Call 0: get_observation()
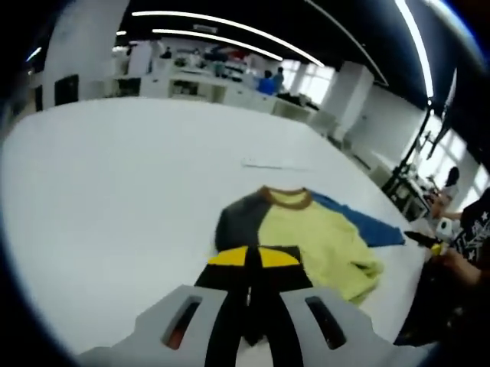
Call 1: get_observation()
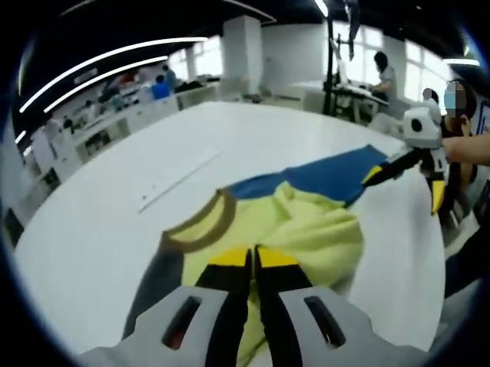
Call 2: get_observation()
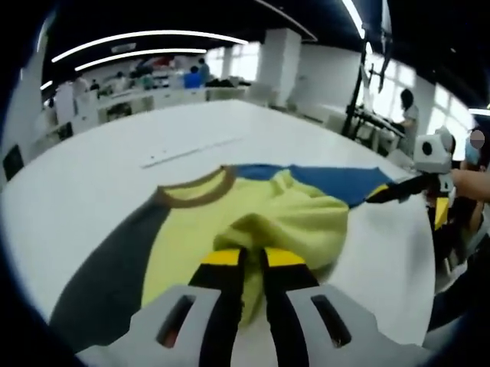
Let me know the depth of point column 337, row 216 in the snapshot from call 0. 34.2 cm
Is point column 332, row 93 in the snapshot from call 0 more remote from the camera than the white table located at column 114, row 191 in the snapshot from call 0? yes
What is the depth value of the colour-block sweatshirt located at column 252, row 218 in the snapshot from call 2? 10.9 cm
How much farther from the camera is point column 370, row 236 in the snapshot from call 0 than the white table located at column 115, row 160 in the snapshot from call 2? 5.3 cm
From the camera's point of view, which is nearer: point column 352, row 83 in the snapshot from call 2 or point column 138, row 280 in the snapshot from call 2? point column 138, row 280 in the snapshot from call 2
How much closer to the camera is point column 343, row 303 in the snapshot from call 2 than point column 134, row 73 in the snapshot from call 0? 125.5 cm
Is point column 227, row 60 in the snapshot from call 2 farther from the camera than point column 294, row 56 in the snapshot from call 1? yes
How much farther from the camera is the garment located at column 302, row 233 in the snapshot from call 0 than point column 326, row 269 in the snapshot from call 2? 13.0 cm
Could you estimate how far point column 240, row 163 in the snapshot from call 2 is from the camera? 31.7 cm
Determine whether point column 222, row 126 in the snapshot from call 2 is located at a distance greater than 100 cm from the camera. no
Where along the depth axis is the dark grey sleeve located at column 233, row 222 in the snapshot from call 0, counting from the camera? 24.4 cm
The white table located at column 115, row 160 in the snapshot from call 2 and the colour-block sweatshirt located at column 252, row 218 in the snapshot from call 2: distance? 36.1 cm
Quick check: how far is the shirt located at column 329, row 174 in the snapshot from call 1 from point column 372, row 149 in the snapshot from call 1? 23.1 cm
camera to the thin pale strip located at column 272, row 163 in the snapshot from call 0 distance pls 46.5 cm
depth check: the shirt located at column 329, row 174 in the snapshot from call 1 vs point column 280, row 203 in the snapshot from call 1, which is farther the shirt located at column 329, row 174 in the snapshot from call 1
